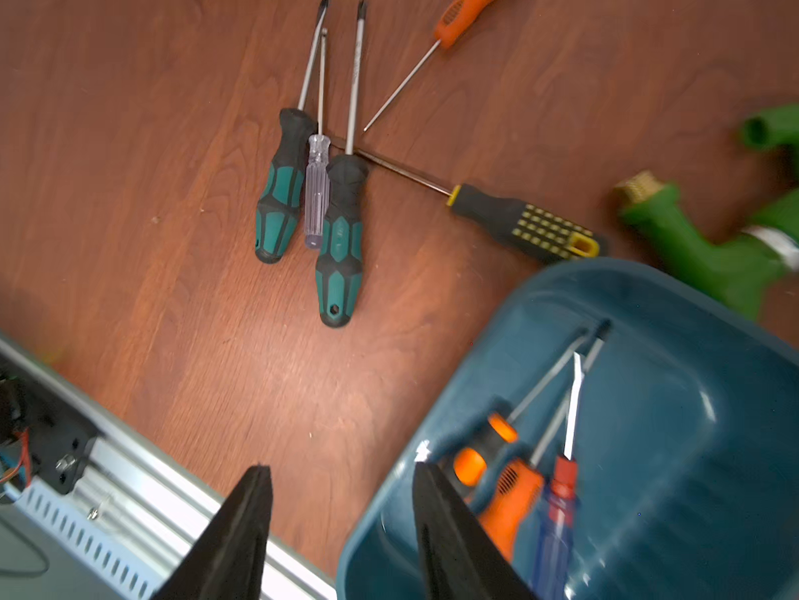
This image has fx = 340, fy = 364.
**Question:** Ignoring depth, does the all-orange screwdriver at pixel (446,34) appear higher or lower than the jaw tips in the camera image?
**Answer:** The all-orange screwdriver at pixel (446,34) is higher in the camera image.

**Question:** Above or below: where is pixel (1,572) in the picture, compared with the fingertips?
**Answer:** In the picture, pixel (1,572) is below the fingertips.

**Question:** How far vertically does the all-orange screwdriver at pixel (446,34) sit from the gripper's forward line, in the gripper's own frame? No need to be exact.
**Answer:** Approximately 13 centimetres up.

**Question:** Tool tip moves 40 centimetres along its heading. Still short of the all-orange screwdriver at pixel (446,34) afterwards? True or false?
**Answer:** False.

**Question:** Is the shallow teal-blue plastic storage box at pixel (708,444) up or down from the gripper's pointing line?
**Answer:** Shift down.

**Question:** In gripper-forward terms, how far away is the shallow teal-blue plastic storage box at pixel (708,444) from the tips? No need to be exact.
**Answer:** 8 centimetres ahead.

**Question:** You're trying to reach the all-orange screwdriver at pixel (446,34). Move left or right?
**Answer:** Looks like right.

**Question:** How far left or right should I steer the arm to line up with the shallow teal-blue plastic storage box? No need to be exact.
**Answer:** 21 centimetres to the right.

